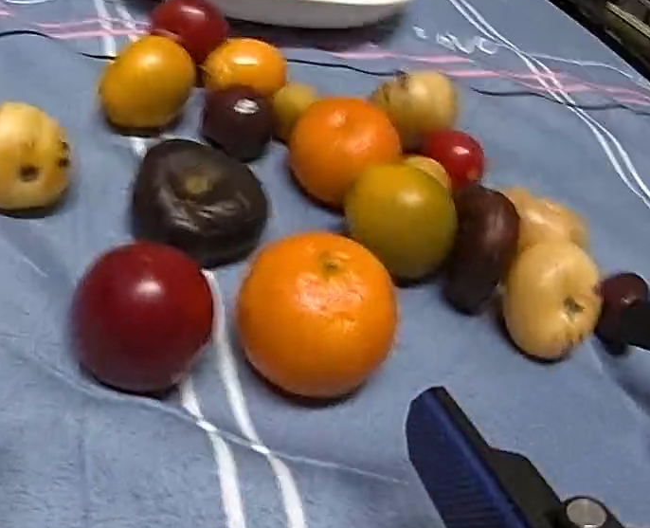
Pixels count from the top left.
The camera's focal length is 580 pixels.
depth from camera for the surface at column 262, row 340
153 mm

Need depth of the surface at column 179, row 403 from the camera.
151 mm

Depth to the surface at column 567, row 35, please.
524 mm

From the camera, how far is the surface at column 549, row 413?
185 mm

